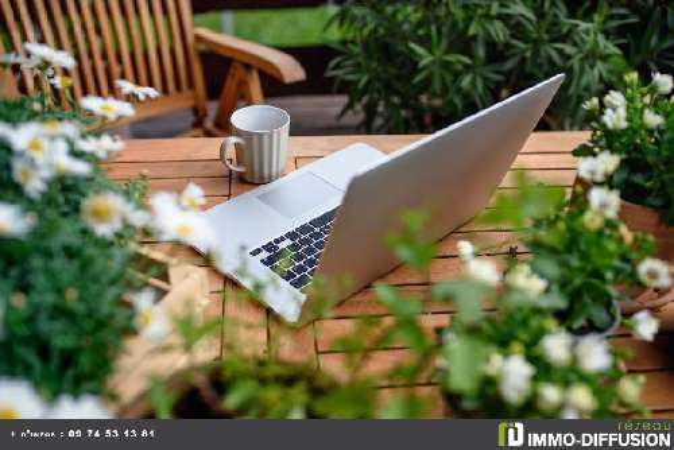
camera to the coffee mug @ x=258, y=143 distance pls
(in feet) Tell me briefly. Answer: About 4.7 feet.
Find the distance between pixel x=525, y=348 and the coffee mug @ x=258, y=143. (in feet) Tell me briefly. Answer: Estimated: 1.7 feet.
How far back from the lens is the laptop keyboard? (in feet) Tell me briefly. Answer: Close to 4.4 feet.
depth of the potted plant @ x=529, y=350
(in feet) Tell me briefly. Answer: 3.5 feet or so.
